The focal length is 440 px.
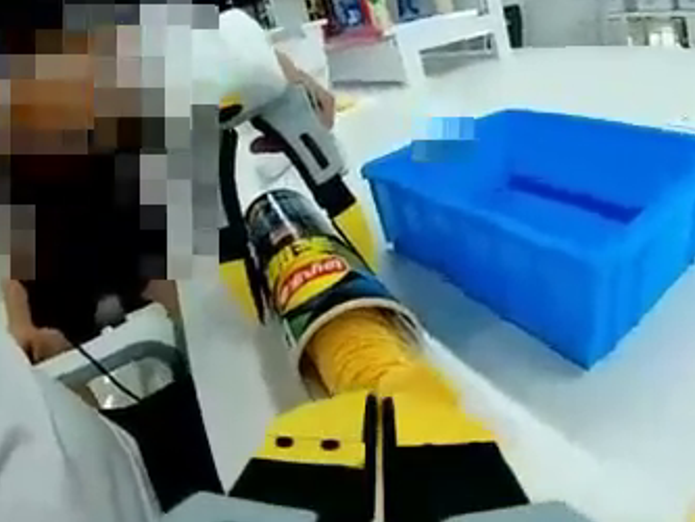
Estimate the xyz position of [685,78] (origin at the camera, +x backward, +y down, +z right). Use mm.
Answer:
(-550, -293, 586)

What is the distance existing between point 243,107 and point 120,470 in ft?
0.829

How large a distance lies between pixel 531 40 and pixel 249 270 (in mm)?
2693

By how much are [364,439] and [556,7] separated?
9.398 feet

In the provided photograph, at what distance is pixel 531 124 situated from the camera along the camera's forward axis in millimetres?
357

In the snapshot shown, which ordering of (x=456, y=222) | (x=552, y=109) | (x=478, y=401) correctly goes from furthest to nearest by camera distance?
1. (x=552, y=109)
2. (x=456, y=222)
3. (x=478, y=401)

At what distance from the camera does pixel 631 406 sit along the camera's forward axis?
0.563ft

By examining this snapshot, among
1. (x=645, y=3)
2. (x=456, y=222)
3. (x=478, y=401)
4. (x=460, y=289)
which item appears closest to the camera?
(x=478, y=401)

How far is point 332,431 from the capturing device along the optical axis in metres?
0.089

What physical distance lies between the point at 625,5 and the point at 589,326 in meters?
2.778

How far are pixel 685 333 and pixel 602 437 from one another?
83 mm

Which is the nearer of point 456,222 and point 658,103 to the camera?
point 456,222

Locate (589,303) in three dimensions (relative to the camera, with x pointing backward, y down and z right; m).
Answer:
(-0.176, 0.023, 0.106)

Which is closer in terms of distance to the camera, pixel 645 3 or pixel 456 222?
pixel 456 222

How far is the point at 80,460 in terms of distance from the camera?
21.7 centimetres

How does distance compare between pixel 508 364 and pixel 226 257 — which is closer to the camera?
pixel 508 364

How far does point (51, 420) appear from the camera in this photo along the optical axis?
0.709 feet

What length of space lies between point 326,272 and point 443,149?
0.190 metres

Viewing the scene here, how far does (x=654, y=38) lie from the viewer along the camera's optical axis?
1.928 metres

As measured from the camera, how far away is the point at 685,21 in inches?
63.33

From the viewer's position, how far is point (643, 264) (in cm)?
18.3

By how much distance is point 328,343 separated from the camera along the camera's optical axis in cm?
19.8

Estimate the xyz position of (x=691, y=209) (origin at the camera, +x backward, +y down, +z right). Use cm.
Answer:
(-19.3, -2.0, 19.3)
